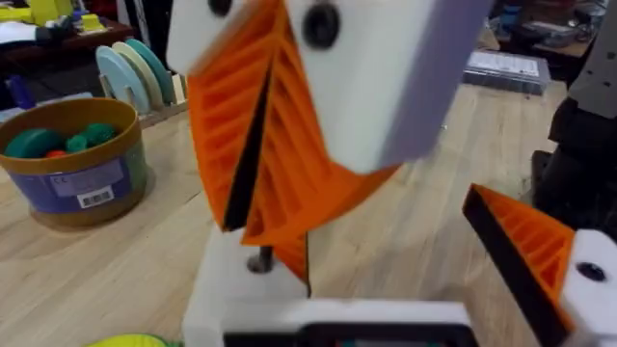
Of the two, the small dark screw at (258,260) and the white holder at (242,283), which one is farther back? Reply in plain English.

Ranking the small dark screw at (258,260) and the white holder at (242,283) by depth, the farther comes out as the small dark screw.

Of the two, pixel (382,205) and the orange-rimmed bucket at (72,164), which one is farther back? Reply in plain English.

Ranking pixel (382,205) and the orange-rimmed bucket at (72,164) by depth, the farther comes out as pixel (382,205).

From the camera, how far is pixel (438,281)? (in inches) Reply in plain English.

From the lens, pixel (438,281) is about 13.7in away.

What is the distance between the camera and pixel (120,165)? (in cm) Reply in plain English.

From the lens, pixel (120,165) is about 37.4cm away.

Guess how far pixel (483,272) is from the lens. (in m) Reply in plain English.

Relative to the camera, pixel (483,272) sits at a depth of 0.360m.

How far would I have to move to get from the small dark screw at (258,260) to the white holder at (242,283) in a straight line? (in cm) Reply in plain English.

The distance from the small dark screw at (258,260) to the white holder at (242,283) is 2.6cm.

